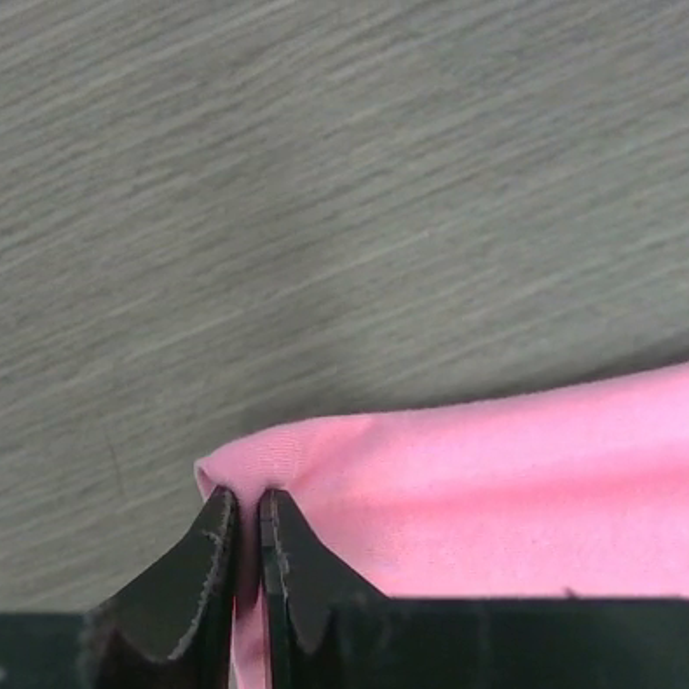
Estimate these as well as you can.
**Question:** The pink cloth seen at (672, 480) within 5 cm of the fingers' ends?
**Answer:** Nope

